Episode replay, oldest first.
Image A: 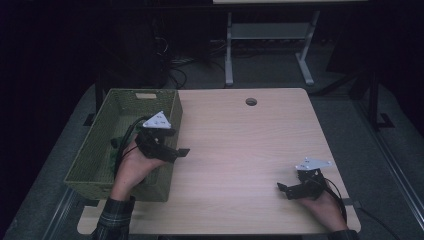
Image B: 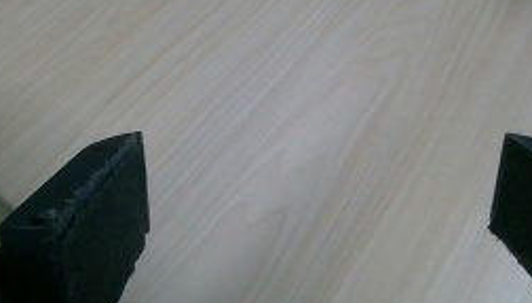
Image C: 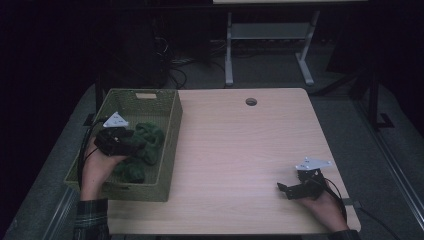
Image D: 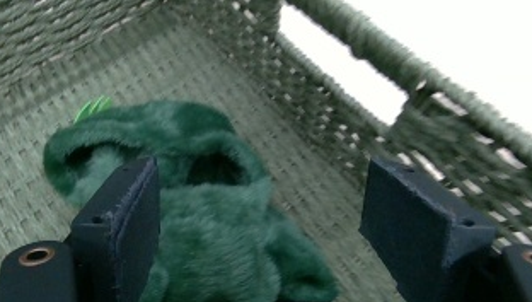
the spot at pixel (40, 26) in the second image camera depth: 33.4 centimeters
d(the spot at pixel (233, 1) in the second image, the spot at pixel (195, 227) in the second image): 17.6 centimeters
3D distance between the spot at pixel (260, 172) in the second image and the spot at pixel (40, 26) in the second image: 20.1 centimeters
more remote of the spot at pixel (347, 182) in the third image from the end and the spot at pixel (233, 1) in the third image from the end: The spot at pixel (233, 1) in the third image from the end
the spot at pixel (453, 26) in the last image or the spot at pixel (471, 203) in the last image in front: The spot at pixel (471, 203) in the last image
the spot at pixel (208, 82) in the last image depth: 28.1 centimeters
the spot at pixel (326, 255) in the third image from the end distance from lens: 25.0 centimeters
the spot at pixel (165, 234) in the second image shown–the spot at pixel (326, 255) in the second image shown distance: 8.9 centimeters
